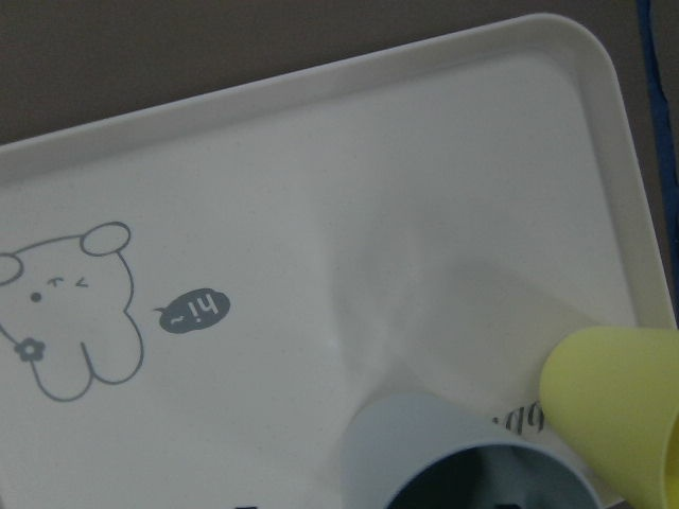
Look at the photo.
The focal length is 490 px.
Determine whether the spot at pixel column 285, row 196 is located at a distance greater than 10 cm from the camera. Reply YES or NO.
YES

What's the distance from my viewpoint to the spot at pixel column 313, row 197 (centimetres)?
about 21.0 cm

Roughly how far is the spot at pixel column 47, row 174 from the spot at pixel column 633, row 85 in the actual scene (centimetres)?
about 26.3 cm

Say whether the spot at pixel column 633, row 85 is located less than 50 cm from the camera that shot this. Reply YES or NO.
YES

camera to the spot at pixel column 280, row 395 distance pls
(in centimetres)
about 20.9 cm

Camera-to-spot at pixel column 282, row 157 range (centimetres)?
about 20.7 cm

